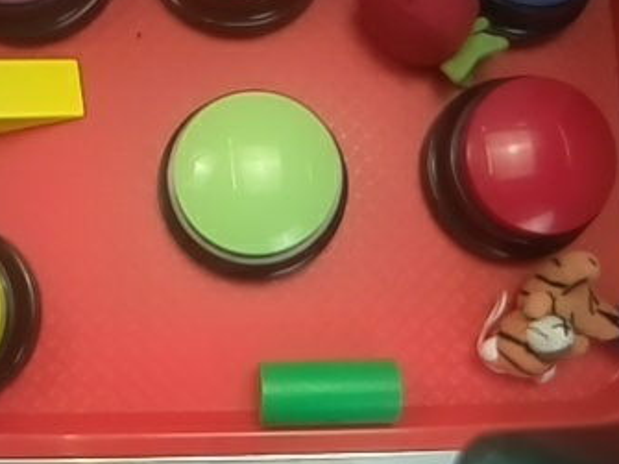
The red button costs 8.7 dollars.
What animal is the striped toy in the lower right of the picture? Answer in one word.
Tiger

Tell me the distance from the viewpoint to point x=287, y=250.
About 0.265 metres

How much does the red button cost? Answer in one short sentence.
The red button costs 8.7 dollars.

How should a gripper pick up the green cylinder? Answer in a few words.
Grip across its curved sides

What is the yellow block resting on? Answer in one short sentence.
The yellow block is resting on a red tray.

